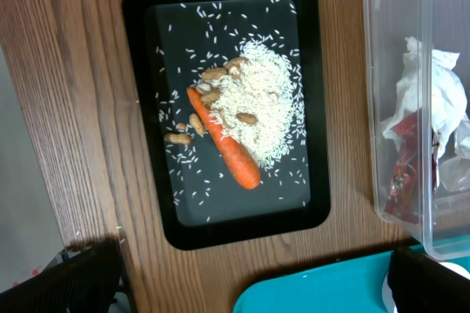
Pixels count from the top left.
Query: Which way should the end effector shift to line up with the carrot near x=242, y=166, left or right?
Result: Compared with the jaws, the carrot near x=242, y=166 is off to the left.
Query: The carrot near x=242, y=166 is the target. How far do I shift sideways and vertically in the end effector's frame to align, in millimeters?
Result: In the gripper's frame, pointing the fingers straight at the carrot near x=242, y=166 calls for a shift of 15mm left and 74mm down.
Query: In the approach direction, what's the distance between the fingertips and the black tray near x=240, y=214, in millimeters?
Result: The approach depth from the fingertips to the black tray near x=240, y=214 is about 210mm.
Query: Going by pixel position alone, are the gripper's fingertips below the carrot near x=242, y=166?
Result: Yes.
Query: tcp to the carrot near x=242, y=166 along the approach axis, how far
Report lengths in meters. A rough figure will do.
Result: The approach depth from the fingertips to the carrot near x=242, y=166 is about 0.21m.
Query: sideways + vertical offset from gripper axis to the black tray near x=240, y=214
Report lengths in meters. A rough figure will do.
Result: To line the gripper up with the black tray near x=240, y=214 in its own frame, it should move 0.02m left and 0.14m down.
